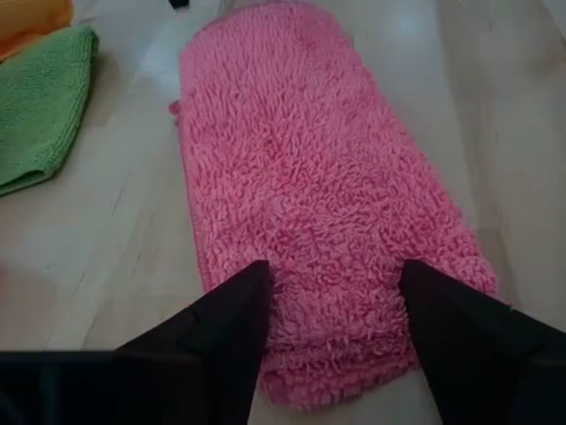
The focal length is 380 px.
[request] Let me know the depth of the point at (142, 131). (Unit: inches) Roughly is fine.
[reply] 8 inches
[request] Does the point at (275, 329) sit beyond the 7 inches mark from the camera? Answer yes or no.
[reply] no
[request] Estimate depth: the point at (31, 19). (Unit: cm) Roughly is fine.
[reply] 27 centimeters
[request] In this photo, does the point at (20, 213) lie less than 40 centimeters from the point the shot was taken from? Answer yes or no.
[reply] yes
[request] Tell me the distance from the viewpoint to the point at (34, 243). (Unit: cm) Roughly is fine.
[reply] 17 centimeters
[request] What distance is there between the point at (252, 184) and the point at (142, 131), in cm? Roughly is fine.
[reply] 9 centimeters
